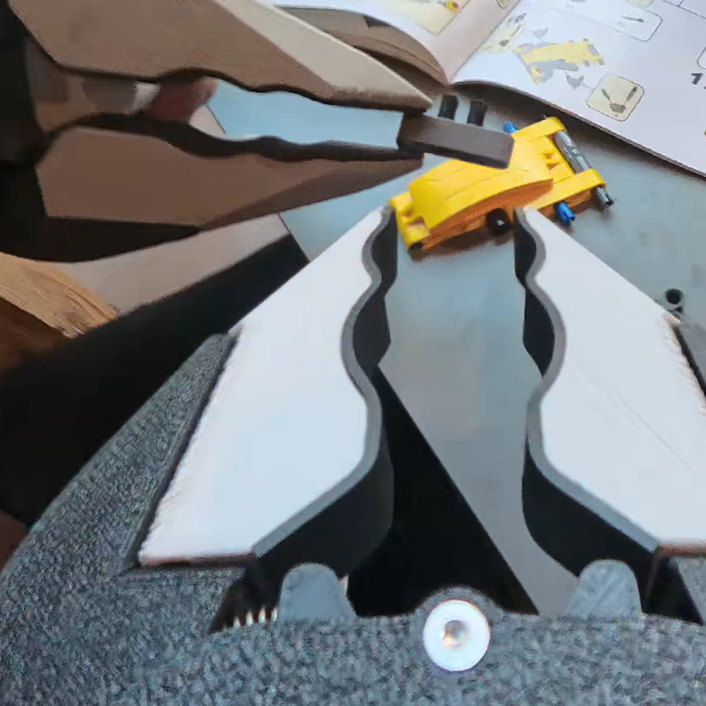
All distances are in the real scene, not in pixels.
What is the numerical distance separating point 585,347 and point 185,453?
5.9 cm

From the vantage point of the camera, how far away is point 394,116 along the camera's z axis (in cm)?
24.2

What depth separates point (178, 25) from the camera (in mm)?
135

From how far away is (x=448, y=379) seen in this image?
19.1cm

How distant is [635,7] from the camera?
21.6 cm

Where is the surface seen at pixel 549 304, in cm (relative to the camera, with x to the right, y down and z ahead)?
(3.6, -0.9, 9.5)

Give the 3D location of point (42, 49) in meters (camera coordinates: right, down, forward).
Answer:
(-0.075, -0.079, 0.152)

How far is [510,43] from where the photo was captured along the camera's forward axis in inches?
9.02

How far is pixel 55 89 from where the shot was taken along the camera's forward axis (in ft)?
0.524

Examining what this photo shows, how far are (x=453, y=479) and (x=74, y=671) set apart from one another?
0.427 feet

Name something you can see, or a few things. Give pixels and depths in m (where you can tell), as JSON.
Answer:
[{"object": "open booklet", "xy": [664, 34], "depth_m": 0.209}, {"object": "yellow assembly", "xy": [480, 181]}]

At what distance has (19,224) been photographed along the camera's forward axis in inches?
6.80

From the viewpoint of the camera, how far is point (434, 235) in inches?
8.25
